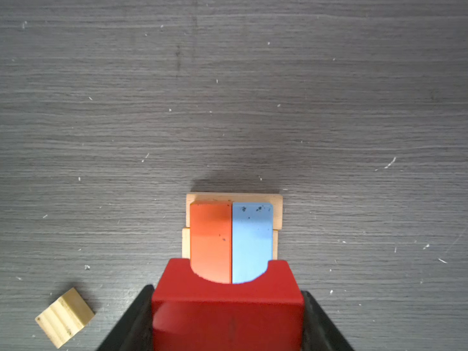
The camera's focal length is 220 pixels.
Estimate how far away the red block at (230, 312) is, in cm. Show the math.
Physical size ≈ 5.6 cm
Opposite edges: (152, 312), (303, 313)
Size in pixels = √((303 − 152)² + (313 − 312)²) = 151 px
Depth = focal length × physical size / size in pixels = 220 × 5.6 / 151 = 8.2 cm
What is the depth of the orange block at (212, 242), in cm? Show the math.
Physical size ≈ 2.9 cm
Opposite edges: (190, 242), (231, 242)
Size in pixels = 231 − 190 = 41 px
Depth = focal length × physical size / size in pixels = 220 × 2.9 / 41 = 15.6 cm
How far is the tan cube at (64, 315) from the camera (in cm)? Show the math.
Physical size ≈ 3.0 cm
Opposite edges: (53, 302), (77, 332)
Size in pixels = √((77 − 53)² + (332 − 302)²) = 38 px
Depth = focal length × physical size / size in pixels = 220 × 3.0 / 38 = 17.4 cm
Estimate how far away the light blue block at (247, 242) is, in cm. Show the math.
Physical size ≈ 2.8 cm
Opposite edges: (232, 242), (272, 243)
Size in pixels = √((272 − 232)² + (243 − 242)²) = 40 px
Depth = focal length × physical size / size in pixels = 220 × 2.8 / 40 = 15.4 cm
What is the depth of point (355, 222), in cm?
17.7
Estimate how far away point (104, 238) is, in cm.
18.5
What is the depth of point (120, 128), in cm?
17.8
